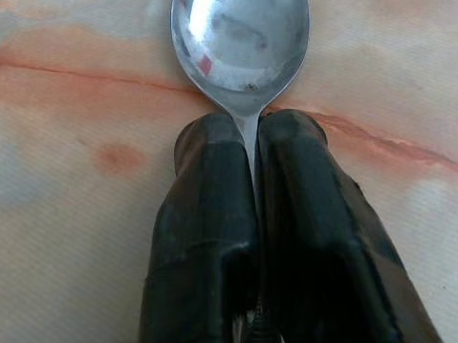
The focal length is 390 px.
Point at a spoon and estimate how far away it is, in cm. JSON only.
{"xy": [241, 15], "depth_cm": 12.4}
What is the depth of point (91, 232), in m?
0.092
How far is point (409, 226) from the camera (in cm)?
8.9
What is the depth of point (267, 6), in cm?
12.4
